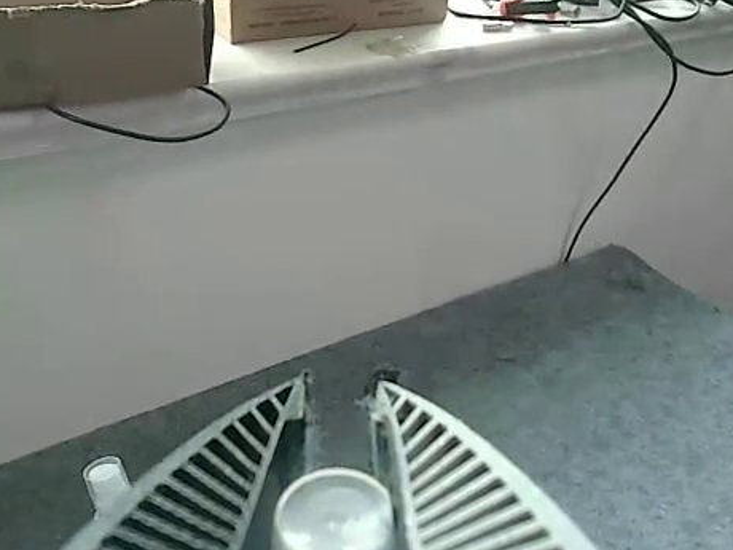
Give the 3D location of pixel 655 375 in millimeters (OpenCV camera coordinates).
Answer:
(250, 87, 633)

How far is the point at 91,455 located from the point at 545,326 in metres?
0.416

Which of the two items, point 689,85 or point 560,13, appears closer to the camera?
point 560,13

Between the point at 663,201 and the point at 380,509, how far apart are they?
2.601ft

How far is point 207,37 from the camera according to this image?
387 millimetres

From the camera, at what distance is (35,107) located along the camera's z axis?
38.1 centimetres

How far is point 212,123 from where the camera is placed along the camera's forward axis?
17.11 inches

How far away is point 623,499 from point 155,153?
0.402m

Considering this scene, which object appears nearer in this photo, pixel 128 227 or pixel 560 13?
pixel 128 227

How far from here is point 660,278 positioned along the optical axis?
769mm

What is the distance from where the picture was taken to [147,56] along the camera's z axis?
1.241 ft

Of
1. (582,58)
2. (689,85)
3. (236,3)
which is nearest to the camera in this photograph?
(236,3)

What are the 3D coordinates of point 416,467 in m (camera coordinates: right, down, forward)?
(0.008, 0.029, 0.109)

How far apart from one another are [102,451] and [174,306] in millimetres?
120

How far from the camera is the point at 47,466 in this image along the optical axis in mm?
515

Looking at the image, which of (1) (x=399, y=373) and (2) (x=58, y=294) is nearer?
(2) (x=58, y=294)

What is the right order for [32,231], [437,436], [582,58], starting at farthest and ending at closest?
[582,58], [32,231], [437,436]

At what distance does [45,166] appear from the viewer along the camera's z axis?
0.431 metres

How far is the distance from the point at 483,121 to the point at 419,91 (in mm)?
82

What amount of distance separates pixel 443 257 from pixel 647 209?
0.280 meters

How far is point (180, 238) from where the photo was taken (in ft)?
1.666

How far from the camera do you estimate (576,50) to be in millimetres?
590

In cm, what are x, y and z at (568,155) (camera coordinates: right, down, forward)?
(19.4, -11.5, 70.3)
